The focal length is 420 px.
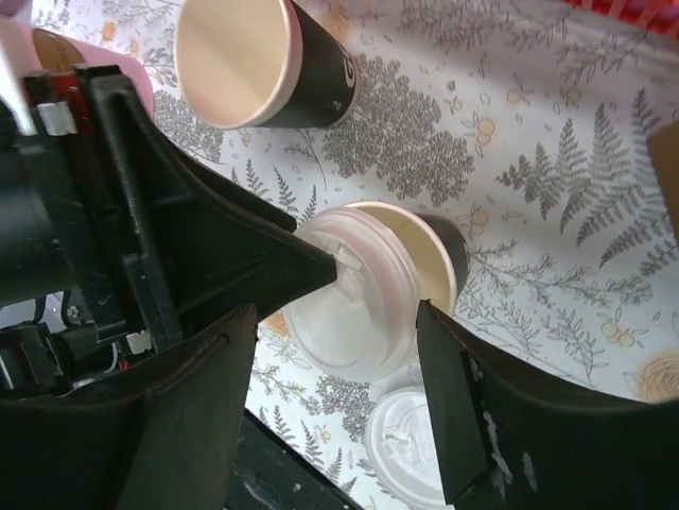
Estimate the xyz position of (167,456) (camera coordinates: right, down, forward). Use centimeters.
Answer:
(-3.1, 3.6, 7.5)

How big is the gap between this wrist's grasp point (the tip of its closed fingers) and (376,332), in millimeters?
51

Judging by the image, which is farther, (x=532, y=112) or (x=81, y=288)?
(x=532, y=112)

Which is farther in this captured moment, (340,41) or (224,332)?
(340,41)

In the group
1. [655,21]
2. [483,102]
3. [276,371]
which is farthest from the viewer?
[276,371]

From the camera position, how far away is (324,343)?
0.22 meters

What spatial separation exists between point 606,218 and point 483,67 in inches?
4.81

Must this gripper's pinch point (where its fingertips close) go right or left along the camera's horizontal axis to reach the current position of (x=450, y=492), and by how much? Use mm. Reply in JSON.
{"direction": "right", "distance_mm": 30}

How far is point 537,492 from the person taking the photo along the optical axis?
6.5cm

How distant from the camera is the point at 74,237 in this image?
5.24 inches

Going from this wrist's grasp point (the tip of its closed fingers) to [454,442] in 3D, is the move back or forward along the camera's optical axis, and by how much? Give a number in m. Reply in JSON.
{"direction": "back", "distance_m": 0.046}

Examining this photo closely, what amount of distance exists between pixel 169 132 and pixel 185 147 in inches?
1.03

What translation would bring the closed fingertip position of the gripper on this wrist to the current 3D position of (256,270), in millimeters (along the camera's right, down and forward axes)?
(-33, -15, 23)

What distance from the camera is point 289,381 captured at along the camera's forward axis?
385 millimetres

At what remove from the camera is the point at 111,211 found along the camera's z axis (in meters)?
0.14

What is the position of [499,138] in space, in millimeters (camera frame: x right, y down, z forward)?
(104, -79, 270)

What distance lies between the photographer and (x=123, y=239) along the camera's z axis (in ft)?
0.46

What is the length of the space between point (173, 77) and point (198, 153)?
0.08m

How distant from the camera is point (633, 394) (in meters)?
0.25

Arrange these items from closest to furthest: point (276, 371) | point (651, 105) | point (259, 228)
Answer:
point (259, 228)
point (651, 105)
point (276, 371)

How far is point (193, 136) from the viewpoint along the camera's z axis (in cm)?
39.8

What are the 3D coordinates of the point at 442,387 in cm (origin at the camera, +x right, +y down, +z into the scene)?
(2.8, 3.5, 11.4)

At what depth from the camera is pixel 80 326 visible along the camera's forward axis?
14.05 inches

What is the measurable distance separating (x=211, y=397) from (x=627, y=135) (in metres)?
0.26

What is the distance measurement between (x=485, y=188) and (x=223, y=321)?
21.4 cm

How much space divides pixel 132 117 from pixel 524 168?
23.1 cm
